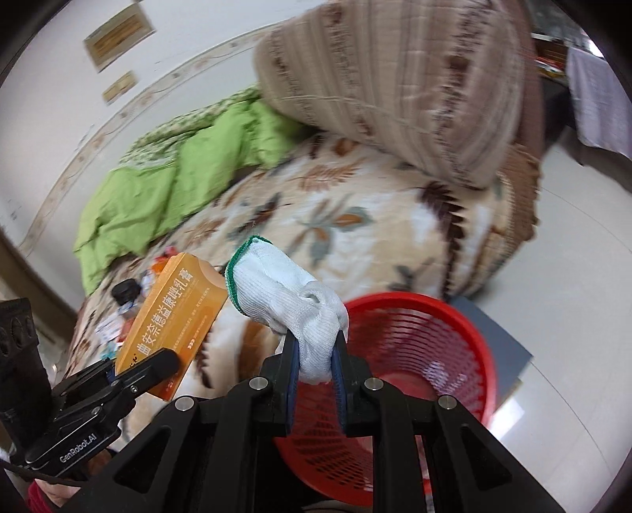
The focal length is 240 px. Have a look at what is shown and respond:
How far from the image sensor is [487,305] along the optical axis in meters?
0.579

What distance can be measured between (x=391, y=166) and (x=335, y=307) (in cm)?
41.2

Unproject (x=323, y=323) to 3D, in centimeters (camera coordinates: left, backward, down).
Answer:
(-0.5, -11.2, 2.4)

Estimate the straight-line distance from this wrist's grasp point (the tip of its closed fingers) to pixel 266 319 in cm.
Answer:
2.9

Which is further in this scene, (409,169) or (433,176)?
(409,169)

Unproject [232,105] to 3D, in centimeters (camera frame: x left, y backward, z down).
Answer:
(29.6, -71.2, -62.1)

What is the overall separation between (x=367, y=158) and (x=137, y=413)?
686 millimetres

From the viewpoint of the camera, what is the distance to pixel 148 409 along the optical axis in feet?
0.898

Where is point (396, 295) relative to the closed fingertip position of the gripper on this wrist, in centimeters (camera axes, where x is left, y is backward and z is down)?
(-8.7, -11.1, -1.2)

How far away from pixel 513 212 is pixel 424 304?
0.305 meters

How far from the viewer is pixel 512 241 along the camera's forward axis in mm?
356

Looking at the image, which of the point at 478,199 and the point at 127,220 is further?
the point at 127,220

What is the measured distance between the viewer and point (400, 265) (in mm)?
289

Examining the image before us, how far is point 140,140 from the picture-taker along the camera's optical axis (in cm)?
73.7

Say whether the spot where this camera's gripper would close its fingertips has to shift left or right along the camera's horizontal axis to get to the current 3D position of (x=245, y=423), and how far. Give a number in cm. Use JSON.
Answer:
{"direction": "left", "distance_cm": 2.1}

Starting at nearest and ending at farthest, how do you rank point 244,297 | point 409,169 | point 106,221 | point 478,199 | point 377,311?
point 244,297 < point 377,311 < point 478,199 < point 409,169 < point 106,221

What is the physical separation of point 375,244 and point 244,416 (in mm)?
286

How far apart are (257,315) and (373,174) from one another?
1.318 ft

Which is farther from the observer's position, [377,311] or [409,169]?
[409,169]

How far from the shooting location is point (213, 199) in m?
0.743

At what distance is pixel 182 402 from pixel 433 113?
1.156 feet

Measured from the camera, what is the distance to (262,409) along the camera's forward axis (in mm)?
72

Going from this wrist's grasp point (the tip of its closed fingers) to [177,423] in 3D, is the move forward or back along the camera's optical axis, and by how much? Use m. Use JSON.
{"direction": "back", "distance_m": 0.075}

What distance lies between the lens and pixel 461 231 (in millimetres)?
291

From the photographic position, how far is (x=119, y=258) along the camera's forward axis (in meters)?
0.758

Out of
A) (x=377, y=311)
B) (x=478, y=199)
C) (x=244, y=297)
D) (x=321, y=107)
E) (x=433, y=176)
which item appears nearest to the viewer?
(x=244, y=297)

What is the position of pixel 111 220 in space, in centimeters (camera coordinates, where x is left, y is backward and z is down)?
(71.9, -63.6, -18.4)
